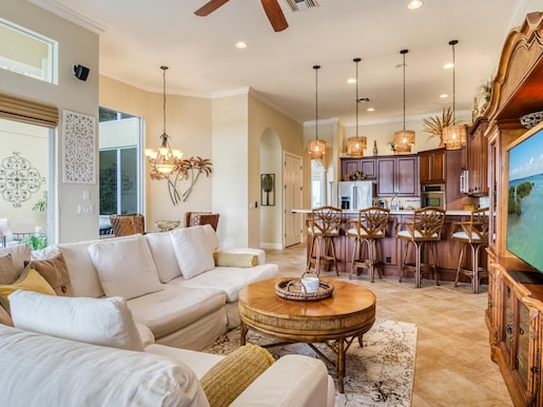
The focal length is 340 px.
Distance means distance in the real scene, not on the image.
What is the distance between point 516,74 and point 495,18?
2748mm

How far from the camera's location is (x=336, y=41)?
4.56 m

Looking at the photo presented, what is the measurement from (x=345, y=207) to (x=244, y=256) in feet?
18.1

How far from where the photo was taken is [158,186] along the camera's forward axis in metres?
6.56

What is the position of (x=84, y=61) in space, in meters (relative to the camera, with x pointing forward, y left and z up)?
(4.09, 2.21, 1.68)

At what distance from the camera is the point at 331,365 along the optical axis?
92.0 inches

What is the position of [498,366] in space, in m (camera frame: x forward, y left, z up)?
(2.41, -1.63, -1.17)

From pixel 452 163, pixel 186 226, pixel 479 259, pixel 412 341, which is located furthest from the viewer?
pixel 452 163

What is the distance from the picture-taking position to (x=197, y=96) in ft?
22.3

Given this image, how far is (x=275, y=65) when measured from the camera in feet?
17.8

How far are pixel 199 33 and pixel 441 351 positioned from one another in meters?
4.35

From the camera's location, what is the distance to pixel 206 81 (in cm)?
617

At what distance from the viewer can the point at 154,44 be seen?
469 cm

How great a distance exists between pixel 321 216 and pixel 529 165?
341 centimetres

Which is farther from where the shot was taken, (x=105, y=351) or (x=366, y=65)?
(x=366, y=65)

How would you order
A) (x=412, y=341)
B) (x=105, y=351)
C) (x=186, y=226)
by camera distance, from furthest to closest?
1. (x=186, y=226)
2. (x=412, y=341)
3. (x=105, y=351)

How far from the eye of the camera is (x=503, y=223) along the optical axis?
8.44 ft

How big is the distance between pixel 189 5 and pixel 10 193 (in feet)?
9.01

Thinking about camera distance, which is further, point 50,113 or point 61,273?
point 50,113

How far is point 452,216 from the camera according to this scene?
4.92 m

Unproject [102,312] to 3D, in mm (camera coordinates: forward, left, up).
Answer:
(941, 466, -302)

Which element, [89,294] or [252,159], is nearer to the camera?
[89,294]

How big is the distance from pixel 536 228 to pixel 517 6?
10.0 feet
